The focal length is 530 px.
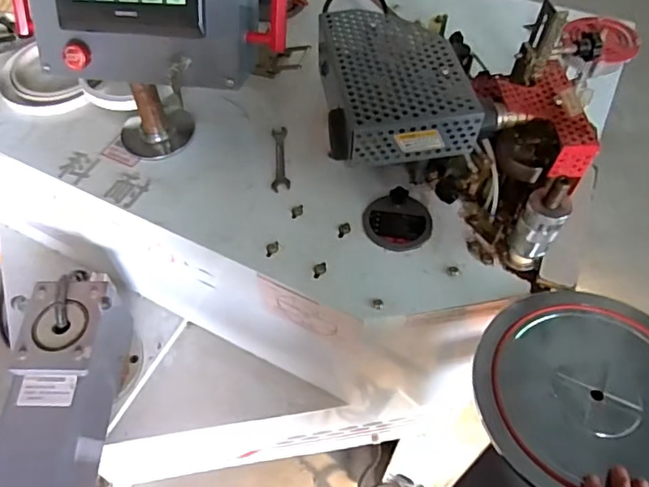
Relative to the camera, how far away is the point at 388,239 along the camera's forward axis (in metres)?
0.848

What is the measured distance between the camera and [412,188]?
0.921 metres

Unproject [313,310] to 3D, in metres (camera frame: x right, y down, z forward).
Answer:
(-0.019, 0.106, 0.839)

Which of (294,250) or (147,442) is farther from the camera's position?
(147,442)

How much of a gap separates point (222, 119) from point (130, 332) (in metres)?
0.513

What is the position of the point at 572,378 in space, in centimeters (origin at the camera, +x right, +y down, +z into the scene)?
(31.8, 17.5, 72.5)

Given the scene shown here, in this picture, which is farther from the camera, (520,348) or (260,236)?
(260,236)

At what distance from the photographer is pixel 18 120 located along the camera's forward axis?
38.85 inches

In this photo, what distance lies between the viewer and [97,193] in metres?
0.892

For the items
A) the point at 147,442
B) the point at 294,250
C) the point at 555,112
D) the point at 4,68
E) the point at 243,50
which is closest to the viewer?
the point at 243,50

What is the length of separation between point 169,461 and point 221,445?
5.99 inches

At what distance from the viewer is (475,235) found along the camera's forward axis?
856mm

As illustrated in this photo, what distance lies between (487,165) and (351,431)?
74.6 cm

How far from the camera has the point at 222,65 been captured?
2.069 feet

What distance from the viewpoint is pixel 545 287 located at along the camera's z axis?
2.678 feet

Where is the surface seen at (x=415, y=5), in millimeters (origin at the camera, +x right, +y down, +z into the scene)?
(198, -527, 1191)

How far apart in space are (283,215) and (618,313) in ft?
1.631

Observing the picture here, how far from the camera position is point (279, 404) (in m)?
1.090

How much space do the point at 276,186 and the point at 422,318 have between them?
0.324 metres

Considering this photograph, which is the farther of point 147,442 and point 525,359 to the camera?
point 147,442

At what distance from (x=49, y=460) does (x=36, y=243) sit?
659 mm

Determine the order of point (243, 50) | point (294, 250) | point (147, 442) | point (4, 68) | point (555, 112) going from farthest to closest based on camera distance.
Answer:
point (147, 442) → point (4, 68) → point (294, 250) → point (555, 112) → point (243, 50)

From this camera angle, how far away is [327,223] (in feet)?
2.851
